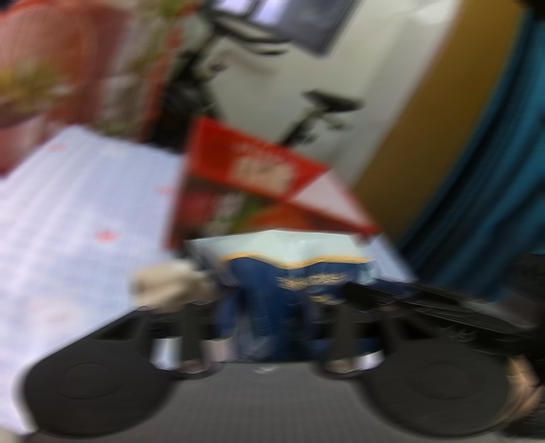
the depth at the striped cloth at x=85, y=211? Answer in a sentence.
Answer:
The estimated depth of the striped cloth at x=85, y=211 from the camera is 11.8 inches.
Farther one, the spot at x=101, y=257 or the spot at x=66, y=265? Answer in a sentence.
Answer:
Of the two, the spot at x=101, y=257 and the spot at x=66, y=265, the farther is the spot at x=101, y=257.
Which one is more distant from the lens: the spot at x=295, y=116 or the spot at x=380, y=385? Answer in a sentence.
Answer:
Between the spot at x=295, y=116 and the spot at x=380, y=385, the greater distance from the camera belongs to the spot at x=295, y=116.
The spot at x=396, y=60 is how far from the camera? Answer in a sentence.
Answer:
The distance between the lens and the spot at x=396, y=60 is 36.2 inches.
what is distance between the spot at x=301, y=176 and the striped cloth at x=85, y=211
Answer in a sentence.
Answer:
The striped cloth at x=85, y=211 lies at a distance from the spot at x=301, y=176 of about 17.1 inches.
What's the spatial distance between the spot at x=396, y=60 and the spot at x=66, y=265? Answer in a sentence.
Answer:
The spot at x=66, y=265 lies at a distance from the spot at x=396, y=60 of about 55.4 inches.
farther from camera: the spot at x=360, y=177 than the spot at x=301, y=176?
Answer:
yes
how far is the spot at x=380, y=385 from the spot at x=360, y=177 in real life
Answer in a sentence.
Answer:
A string stretched from the spot at x=360, y=177 to the spot at x=380, y=385 would measure 37.2 inches.
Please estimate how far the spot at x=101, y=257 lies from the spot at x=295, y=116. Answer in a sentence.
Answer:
Going straight from the spot at x=101, y=257 to the spot at x=295, y=116 covers 50.9 inches.
